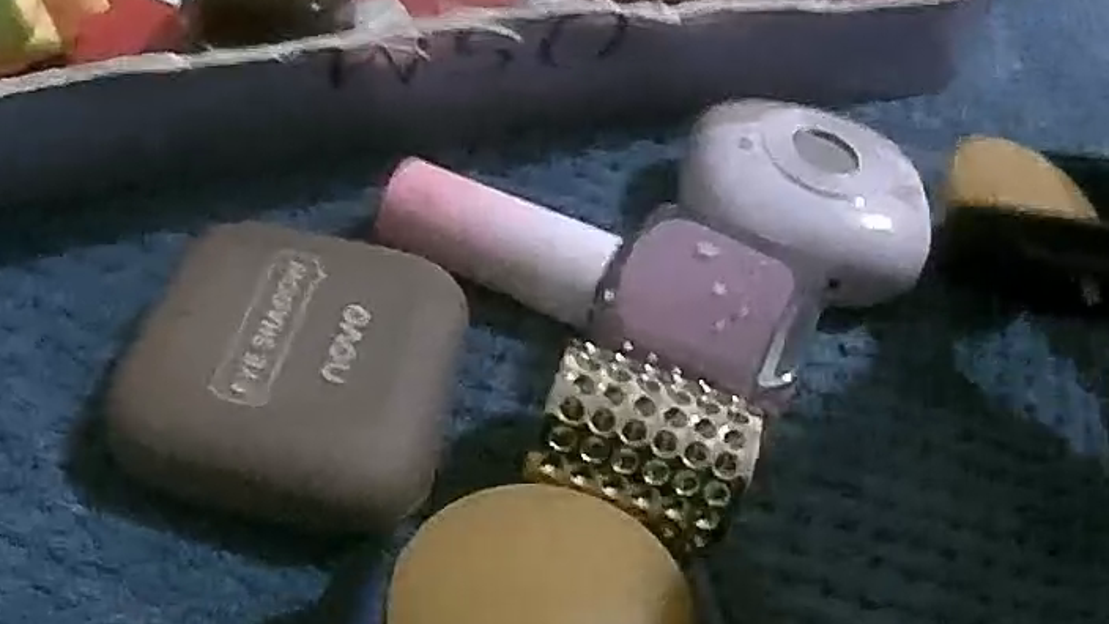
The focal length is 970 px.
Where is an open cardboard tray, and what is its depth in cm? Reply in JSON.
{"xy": [374, 81], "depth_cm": 16.6}
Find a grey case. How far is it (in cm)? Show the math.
Pixel: (284, 375)
Edges: (129, 344), (447, 409)
Apparent size = √((447 − 129)² + (409 − 344)²) = 325 px
Physical size ≈ 4.7 cm
Distance from the camera = focal length × physical size / apparent size = 970 × 4.7 / 325 = 14.0 cm
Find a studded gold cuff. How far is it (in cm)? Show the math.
Pixel: (656, 448)
Edges: (544, 404), (742, 492)
Apparent size = √((742 − 544)² + (492 − 404)²) = 217 px
Physical size ≈ 3.0 cm
Distance from the camera = focal length × physical size / apparent size = 970 × 3.0 / 217 = 13.4 cm
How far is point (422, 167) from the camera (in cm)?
17.0
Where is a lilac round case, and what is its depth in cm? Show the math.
Pixel: (808, 200)
Edges: (701, 118), (921, 270)
Apparent size = √((921 − 701)² + (270 − 118)²) = 267 px
Physical size ≈ 5.2 cm
Distance from the camera = focal length × physical size / apparent size = 970 × 5.2 / 267 = 18.9 cm
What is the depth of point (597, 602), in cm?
11.4
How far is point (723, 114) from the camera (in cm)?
18.9
